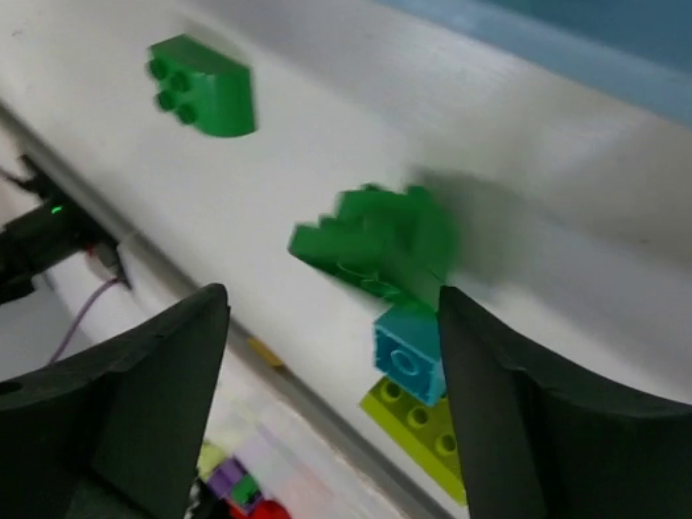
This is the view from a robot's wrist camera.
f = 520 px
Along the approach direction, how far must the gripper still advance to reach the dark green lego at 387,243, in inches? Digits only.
0.5
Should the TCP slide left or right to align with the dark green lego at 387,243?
right
